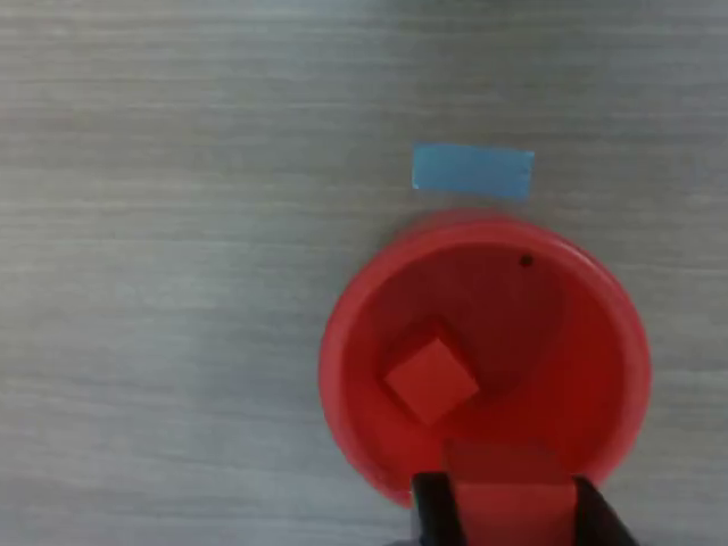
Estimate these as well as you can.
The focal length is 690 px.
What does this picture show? A gripper holds a red block over the edge of a round red container that already has a red cube inside, on a wood-grain surface.
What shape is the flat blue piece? Roughly rectangular
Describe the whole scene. A round red container sits on a greyish wood-grain surface with a red cube inside it, and a strip of blue material lies just beyond it. At the bottom edge, dark gripper fingers hold another red block close to the container's rim. The rest of the surface is mostly bare.
closer one? the spot at pixel (50, 352) / the red cube at (505, 484) the red cube at (505, 484)
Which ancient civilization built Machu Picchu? The Inca built Machu Picchu.
